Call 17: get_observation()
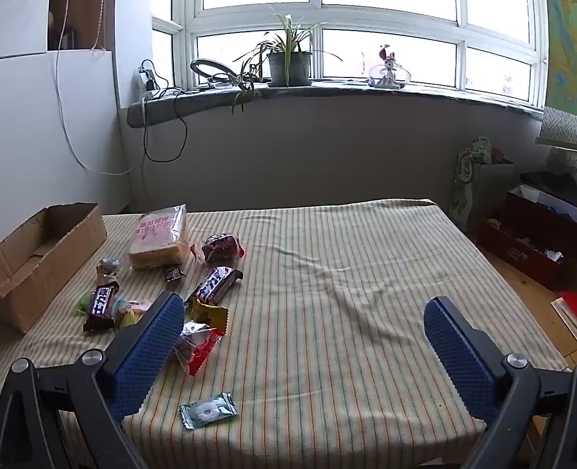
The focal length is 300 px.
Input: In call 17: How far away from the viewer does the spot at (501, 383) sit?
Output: about 5.4 centimeters
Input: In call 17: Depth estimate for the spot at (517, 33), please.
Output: about 115.1 centimeters
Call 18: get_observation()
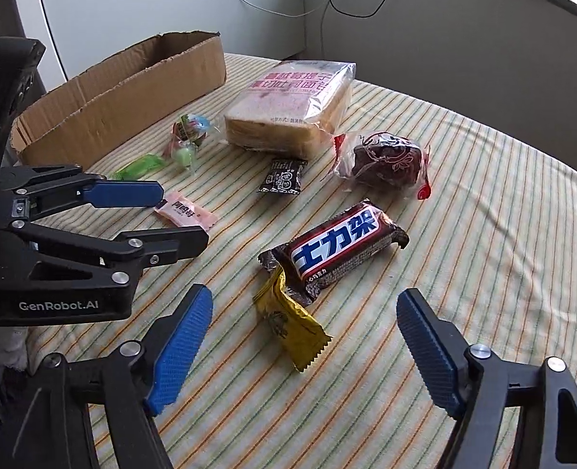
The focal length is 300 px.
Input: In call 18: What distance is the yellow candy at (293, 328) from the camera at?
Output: about 12.5 centimeters
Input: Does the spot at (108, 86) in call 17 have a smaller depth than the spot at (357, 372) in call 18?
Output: no
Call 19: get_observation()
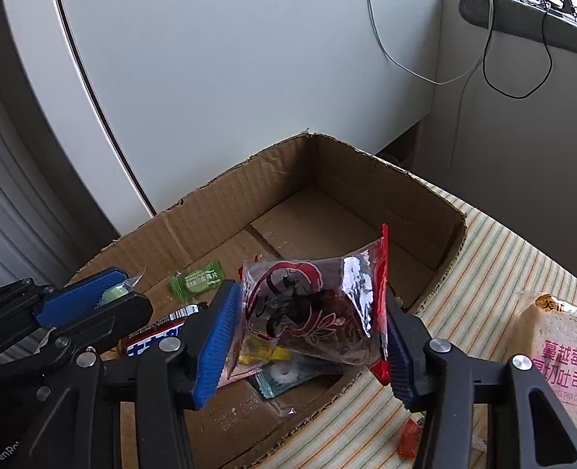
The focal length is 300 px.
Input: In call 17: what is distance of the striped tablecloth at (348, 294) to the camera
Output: about 32.1 centimeters
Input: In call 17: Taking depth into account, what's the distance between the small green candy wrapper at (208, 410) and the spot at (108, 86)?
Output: about 92.3 centimeters
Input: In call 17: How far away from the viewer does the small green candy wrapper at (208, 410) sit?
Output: about 20.3 centimeters
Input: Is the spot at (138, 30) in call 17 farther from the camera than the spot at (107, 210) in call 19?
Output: yes
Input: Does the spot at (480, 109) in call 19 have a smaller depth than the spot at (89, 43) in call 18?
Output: no
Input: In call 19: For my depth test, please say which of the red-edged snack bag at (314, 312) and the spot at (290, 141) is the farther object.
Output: the spot at (290, 141)
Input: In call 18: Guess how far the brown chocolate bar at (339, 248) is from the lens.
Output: about 14.8 centimeters
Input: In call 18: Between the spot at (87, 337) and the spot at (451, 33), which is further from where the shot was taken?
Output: the spot at (451, 33)
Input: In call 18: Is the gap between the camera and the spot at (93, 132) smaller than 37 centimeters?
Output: yes
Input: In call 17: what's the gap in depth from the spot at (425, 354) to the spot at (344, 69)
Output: about 109.1 centimeters
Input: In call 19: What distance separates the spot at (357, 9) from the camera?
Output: about 29.1 centimeters
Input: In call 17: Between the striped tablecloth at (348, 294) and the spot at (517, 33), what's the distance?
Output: about 216.7 centimeters
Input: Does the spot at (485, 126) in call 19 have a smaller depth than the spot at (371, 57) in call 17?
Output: yes
